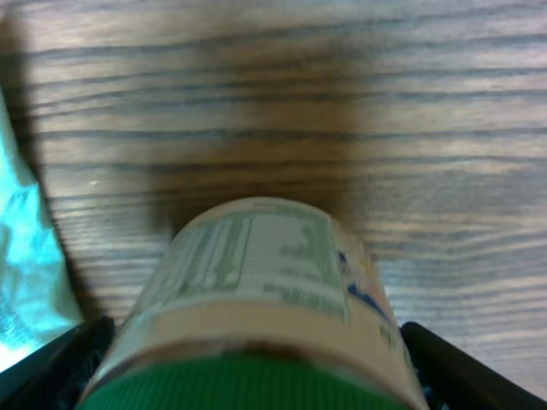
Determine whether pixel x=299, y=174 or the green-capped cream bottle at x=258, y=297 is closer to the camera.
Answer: The green-capped cream bottle at x=258, y=297
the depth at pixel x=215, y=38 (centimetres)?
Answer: 9.2 centimetres
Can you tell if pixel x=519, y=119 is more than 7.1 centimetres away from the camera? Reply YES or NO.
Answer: YES
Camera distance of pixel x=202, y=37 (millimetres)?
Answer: 92 millimetres
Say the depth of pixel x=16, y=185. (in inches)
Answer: 3.8 inches
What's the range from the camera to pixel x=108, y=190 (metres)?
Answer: 0.109 metres
